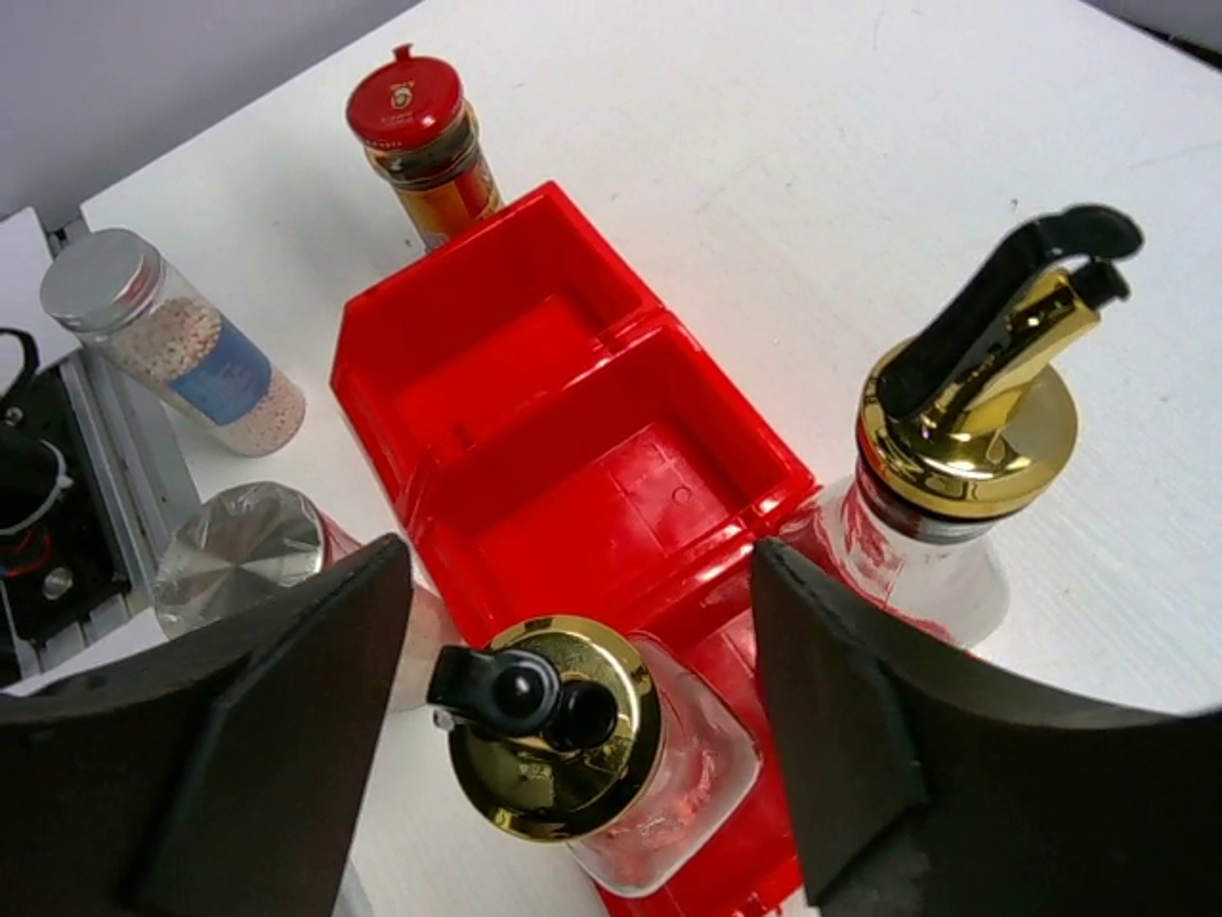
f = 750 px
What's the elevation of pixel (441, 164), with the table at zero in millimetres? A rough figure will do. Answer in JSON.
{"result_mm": 106}

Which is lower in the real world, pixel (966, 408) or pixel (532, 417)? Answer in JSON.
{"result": "pixel (532, 417)"}

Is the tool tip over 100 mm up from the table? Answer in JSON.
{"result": true}

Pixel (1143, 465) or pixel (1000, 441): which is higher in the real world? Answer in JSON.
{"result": "pixel (1000, 441)"}

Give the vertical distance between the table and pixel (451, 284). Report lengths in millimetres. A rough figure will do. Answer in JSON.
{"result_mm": 59}

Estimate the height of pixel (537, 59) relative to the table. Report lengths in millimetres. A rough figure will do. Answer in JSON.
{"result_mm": 0}

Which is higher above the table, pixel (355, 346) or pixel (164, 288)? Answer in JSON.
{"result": "pixel (164, 288)"}

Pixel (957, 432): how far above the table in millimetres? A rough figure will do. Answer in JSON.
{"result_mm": 272}

